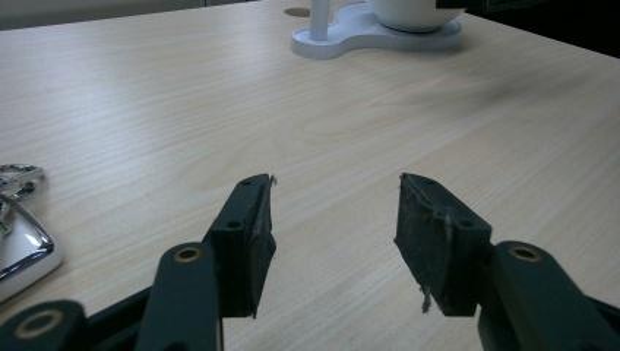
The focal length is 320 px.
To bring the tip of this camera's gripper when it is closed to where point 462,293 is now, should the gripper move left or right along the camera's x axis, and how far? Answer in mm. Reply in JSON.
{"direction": "right", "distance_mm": 26}

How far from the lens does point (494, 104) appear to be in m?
0.288

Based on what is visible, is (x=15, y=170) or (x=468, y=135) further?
(x=468, y=135)

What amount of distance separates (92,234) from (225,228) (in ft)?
0.416

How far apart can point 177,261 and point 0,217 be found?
135 mm

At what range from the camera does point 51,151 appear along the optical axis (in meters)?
0.203

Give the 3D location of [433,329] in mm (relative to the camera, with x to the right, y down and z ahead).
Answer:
(53, 66, 134)

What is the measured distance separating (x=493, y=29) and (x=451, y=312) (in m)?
0.513

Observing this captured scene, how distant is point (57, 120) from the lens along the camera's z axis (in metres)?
0.229

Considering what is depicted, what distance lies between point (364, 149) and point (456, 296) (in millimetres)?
158

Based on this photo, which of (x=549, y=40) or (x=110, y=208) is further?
(x=549, y=40)

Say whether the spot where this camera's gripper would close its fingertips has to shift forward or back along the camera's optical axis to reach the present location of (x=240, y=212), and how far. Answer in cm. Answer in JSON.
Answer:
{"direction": "back", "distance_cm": 3.5}

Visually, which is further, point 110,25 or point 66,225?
point 110,25

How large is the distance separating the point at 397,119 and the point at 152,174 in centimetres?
18.4

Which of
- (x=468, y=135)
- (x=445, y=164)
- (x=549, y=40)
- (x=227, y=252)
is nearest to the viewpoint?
(x=227, y=252)

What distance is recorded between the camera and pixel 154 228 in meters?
0.164

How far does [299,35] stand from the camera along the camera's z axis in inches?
13.77

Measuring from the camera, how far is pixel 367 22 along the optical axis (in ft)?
1.295

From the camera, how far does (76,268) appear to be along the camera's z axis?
145mm

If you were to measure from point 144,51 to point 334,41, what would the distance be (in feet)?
0.653

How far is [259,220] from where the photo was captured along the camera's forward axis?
8.2 cm

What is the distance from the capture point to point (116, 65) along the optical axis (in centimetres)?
30.0

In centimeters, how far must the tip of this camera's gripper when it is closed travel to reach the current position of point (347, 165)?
9.9

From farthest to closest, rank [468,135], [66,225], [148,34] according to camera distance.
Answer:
[148,34] > [468,135] > [66,225]

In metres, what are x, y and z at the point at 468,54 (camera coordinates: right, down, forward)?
(0.190, -0.145, 0.378)

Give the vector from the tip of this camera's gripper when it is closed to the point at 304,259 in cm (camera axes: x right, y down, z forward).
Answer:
(-1.2, 3.4, 4.2)

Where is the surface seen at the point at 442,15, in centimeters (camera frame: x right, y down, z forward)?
(14.9, -18.0, 35.4)
